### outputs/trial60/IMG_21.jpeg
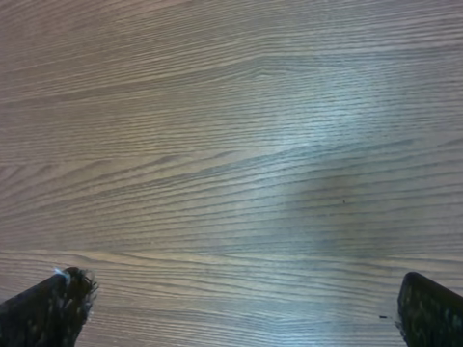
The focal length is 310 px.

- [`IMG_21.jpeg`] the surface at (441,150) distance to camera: 29.5 cm.
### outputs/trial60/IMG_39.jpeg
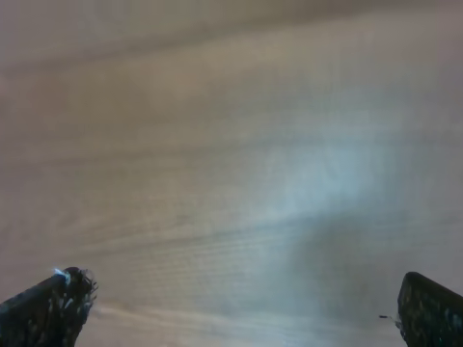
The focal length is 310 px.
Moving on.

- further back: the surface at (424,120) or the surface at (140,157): The surface at (140,157).
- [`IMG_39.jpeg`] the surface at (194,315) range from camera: 39.5 cm.
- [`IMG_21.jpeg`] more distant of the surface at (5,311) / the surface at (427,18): The surface at (427,18).
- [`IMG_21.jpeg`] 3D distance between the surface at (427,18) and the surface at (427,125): 10.4 cm.
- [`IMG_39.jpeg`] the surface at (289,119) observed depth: 39.1 cm.
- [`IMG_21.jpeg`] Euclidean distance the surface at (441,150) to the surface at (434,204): 5.4 cm.
